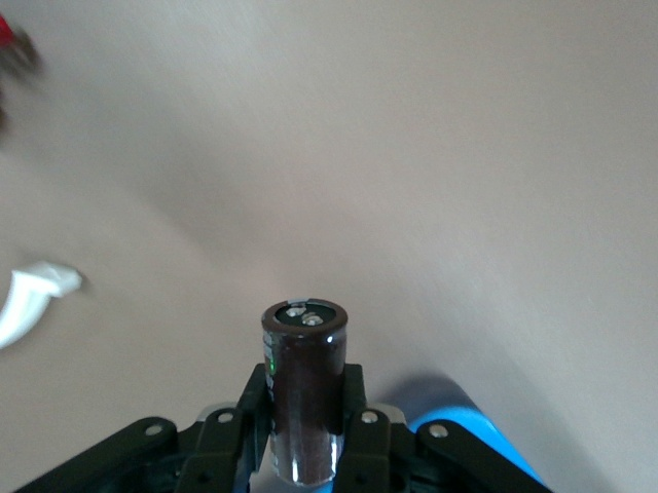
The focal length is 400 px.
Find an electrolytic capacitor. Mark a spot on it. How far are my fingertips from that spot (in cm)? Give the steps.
Where the fingertips would meet: at (307, 401), depth ≈ 16.4 cm
Electrolytic capacitor: at (305, 390), depth ≈ 13.4 cm
Ahead = object depth - fingertip depth = 13.4 - 16.4 = -3.0 cm
Right of the fingertips ≈ 0.1 cm
Down from the fingertips ≈ -1.5 cm
Total distance = √(ahead² + right² + down²) = √((-3.0)² + 0.1² + (-1.5)²) = 3.4 cm
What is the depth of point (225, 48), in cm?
24.5
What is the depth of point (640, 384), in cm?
32.0
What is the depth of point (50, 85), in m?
0.24
